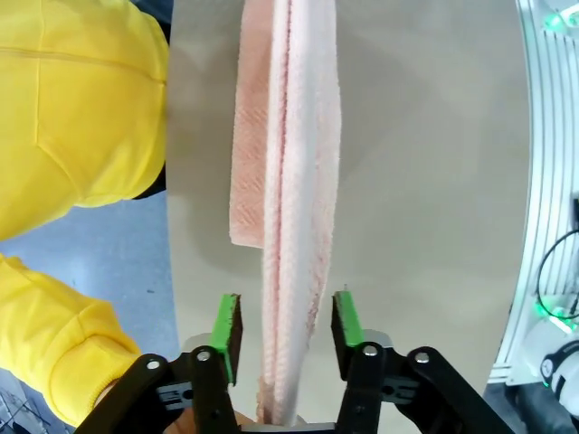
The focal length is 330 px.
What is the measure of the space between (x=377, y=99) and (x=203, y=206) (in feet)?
1.058

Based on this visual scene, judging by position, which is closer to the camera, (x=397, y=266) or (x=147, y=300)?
(x=397, y=266)

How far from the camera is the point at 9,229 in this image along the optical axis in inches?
11.57

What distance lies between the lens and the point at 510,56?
0.388 metres

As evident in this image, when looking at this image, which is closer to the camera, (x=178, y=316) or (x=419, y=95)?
(x=419, y=95)

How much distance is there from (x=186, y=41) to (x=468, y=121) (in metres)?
0.473

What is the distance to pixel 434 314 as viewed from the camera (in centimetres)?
48.7

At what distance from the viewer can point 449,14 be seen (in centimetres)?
39.6

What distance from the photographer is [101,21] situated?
334 millimetres

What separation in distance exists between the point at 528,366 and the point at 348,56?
77.1 centimetres

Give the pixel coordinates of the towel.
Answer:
[290, 181]

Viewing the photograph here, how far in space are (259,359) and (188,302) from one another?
0.541ft

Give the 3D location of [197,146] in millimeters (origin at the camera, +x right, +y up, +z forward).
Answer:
(-149, 124, 510)

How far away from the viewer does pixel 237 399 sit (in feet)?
1.928

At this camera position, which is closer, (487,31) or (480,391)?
(487,31)

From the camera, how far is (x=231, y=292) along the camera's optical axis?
0.543 meters

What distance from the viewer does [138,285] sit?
1.623m

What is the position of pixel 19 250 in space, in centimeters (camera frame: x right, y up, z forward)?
(-196.8, -20.2, 181.0)
